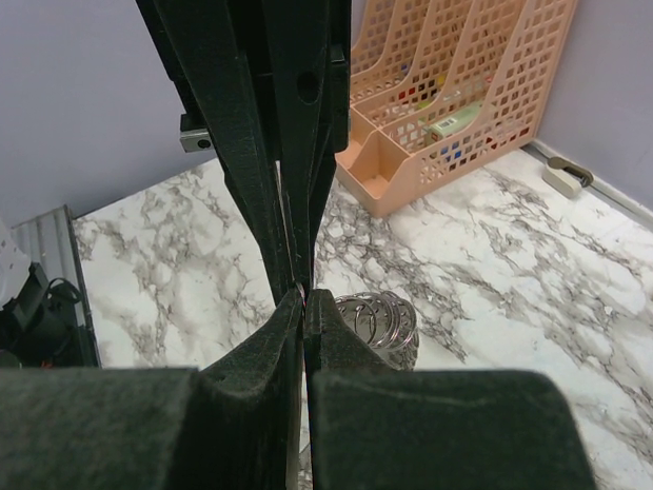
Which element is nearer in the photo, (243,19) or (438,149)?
(243,19)

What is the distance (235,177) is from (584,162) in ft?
2.16

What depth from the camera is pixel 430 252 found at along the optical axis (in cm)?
57.0

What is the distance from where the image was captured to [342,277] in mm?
561

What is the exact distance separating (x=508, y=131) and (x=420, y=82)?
171 millimetres

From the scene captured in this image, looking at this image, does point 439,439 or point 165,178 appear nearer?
point 439,439

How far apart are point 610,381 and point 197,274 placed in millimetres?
523

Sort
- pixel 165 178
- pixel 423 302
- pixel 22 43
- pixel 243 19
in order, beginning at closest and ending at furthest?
pixel 243 19
pixel 423 302
pixel 22 43
pixel 165 178

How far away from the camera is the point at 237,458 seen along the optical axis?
0.156 ft

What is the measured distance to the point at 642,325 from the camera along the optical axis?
0.47 meters

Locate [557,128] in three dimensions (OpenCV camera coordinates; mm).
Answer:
(365, -185, 647)

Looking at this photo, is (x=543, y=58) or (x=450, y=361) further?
(x=543, y=58)

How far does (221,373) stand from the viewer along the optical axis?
0.07 meters

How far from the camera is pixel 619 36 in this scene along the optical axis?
1.685 feet

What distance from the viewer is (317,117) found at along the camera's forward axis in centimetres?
14.1

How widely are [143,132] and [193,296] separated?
1.091ft

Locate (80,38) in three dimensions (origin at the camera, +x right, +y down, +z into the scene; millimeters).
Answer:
(-354, -297, 590)

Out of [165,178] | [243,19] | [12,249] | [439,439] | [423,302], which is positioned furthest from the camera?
[165,178]

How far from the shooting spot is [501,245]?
56.3 cm

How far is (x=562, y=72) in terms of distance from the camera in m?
0.60

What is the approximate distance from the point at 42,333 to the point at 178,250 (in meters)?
0.21

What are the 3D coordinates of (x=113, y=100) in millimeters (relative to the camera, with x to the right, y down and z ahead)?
(-344, -233, 663)

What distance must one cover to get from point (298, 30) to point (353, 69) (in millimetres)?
733
